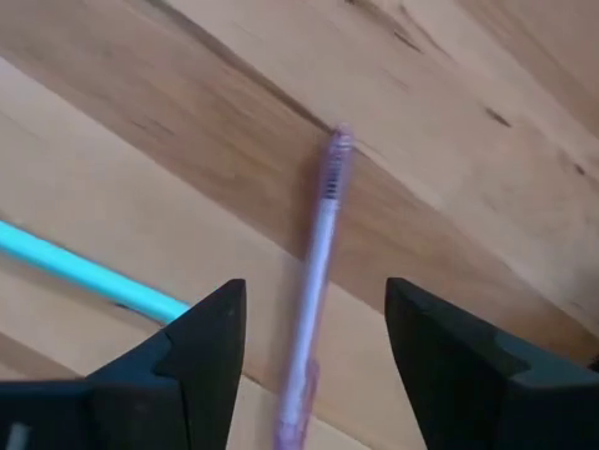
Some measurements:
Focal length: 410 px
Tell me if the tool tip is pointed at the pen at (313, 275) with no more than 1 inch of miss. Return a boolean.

True

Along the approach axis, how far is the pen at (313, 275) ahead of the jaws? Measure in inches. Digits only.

1.5

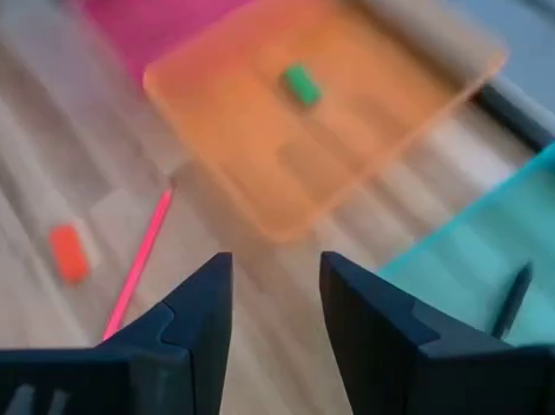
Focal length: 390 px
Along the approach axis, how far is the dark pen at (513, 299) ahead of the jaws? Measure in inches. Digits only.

6.4

